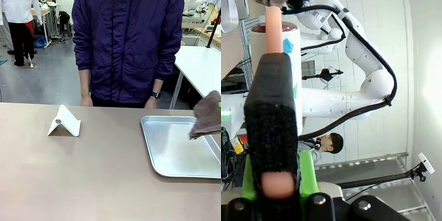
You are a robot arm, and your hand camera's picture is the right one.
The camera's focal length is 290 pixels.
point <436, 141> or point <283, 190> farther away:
point <436, 141>
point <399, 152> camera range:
477 cm
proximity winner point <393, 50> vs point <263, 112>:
point <263, 112>
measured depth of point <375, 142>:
464 cm
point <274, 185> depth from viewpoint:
10 cm
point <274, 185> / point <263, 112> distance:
3 cm
